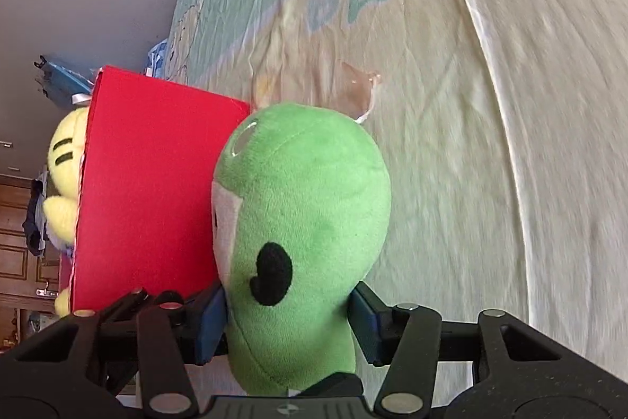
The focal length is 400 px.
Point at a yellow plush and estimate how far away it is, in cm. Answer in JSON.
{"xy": [65, 150], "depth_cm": 24.7}
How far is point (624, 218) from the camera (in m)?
0.094
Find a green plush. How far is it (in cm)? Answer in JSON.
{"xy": [301, 189], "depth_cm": 11.9}
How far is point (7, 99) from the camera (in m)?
1.127
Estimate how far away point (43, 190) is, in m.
1.290
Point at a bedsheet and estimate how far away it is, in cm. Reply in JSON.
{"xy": [519, 4], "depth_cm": 13.4}
